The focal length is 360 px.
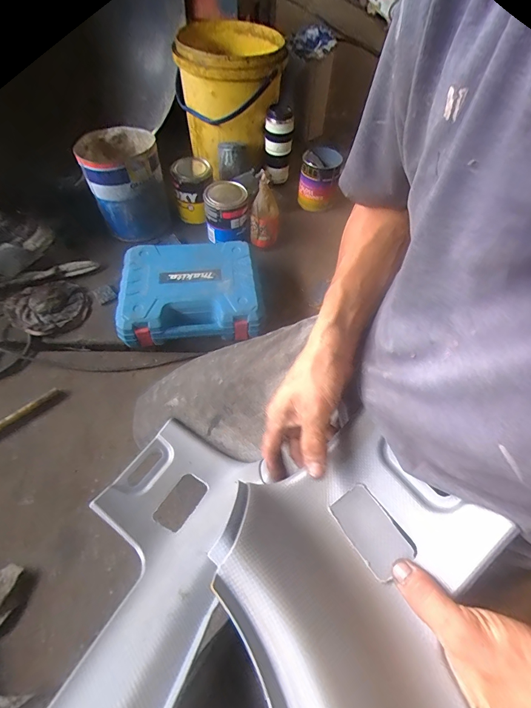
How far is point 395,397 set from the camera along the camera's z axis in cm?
30.7

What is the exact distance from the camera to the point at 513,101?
174 mm

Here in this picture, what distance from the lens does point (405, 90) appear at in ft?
0.811

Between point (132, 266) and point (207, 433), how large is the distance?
0.432 m

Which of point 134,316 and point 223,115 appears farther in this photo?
point 223,115

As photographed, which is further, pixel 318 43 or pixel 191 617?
pixel 318 43

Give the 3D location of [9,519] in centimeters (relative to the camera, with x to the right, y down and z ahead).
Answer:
(-38.5, 24.9, 53.8)

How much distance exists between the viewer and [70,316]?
74.7 cm

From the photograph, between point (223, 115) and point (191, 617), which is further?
point (223, 115)

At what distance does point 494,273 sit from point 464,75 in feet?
0.358

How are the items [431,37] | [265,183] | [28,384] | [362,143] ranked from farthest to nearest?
[265,183], [28,384], [362,143], [431,37]

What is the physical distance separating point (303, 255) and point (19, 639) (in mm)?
860

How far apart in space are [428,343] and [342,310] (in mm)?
96

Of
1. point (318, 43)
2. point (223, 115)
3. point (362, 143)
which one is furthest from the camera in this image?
point (318, 43)

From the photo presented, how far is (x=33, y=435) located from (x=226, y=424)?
0.371 metres

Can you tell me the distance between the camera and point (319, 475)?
1.006 feet

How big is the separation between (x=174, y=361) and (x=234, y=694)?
525 millimetres

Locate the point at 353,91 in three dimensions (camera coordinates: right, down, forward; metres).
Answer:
(0.299, -0.896, 1.222)

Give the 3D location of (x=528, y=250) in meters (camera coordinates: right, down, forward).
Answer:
(0.129, -0.051, 0.176)

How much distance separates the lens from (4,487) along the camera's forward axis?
0.568 m

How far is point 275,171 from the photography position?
1.007 meters

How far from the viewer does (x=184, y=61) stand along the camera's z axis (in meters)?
0.821

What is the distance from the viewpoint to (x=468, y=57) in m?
0.193
